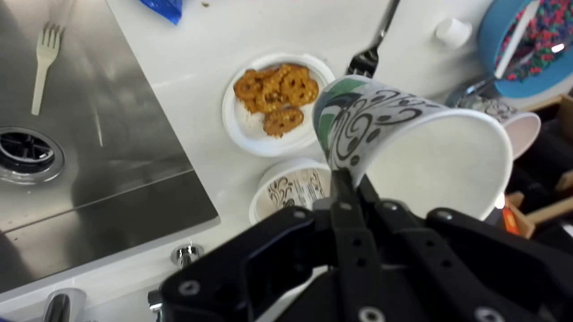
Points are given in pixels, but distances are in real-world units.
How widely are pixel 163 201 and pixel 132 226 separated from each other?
6.4 cm

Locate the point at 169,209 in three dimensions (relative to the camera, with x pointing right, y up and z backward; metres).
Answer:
(-0.207, -0.083, -0.571)

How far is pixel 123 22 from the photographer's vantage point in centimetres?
32.4

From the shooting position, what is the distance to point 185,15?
1.106ft

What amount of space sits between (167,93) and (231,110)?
0.076 meters

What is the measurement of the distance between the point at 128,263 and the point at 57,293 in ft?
0.369

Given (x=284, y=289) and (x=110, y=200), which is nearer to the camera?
(x=284, y=289)

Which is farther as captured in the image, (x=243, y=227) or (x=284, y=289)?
(x=243, y=227)

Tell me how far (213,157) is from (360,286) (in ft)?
1.300

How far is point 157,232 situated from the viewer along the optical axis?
0.546 meters

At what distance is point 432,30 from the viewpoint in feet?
1.424

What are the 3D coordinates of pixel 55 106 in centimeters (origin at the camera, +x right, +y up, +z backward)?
(-36.2, 8.6, -50.8)

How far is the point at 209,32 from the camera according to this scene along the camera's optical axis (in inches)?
13.94

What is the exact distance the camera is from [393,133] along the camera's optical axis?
5.76 inches

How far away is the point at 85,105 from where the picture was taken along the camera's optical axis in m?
0.521

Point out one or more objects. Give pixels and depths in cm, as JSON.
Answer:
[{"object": "pale fork", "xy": [43, 67], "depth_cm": 46.7}]

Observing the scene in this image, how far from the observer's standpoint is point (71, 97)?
0.506m
